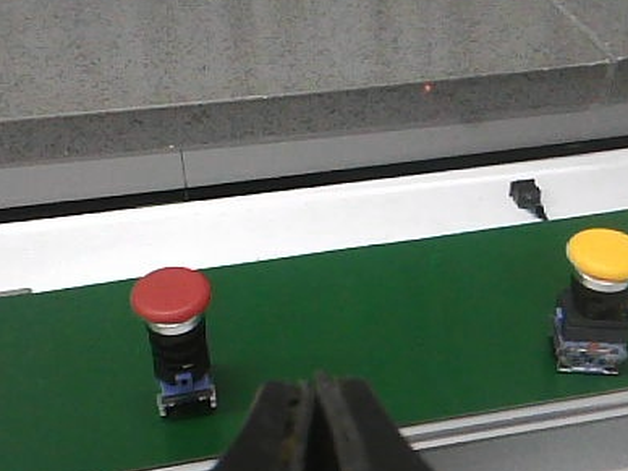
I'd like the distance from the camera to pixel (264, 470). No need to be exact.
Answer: Approx. 3 in
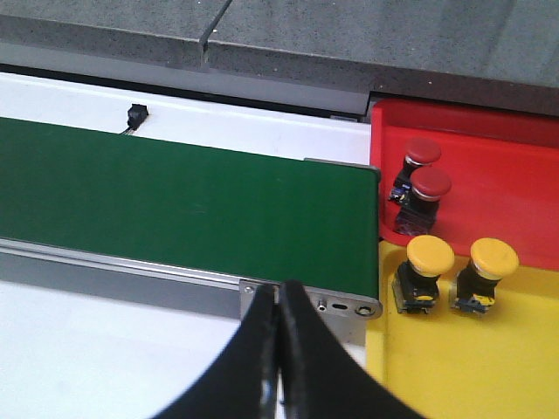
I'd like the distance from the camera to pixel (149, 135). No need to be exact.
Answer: Approx. 22 in
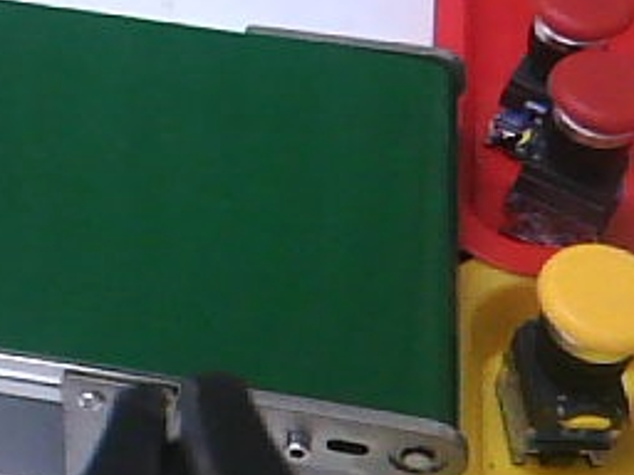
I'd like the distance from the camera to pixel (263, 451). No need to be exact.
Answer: Approx. 4 in
